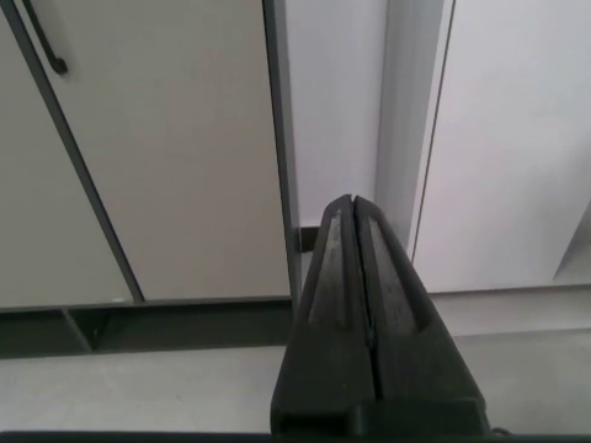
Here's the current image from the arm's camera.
Operator: Pick the farther one: the spot at (x=454, y=108) or the spot at (x=335, y=44).
Robot: The spot at (x=335, y=44).
Operator: Depth reading at the spot at (x=12, y=219)?
Robot: 0.61 metres.
Operator: Which lies at a shorter distance from the camera: the spot at (x=118, y=256) or the spot at (x=166, y=179)?
Robot: The spot at (x=166, y=179).
Operator: From the camera's point of view, which is nearer: the spot at (x=283, y=83) or the spot at (x=287, y=293)?
Robot: The spot at (x=283, y=83).
Operator: How far is the spot at (x=283, y=83) from the spot at (x=454, y=108)?
Robot: 0.22 metres.
Operator: Not the pixel distance, the real one: how far is the spot at (x=335, y=44) from the spot at (x=12, y=219)?
Robot: 0.61 metres.
Operator: Measure the straight-line distance from the spot at (x=287, y=293) to the spot at (x=118, y=256).
Robot: 0.28 metres.
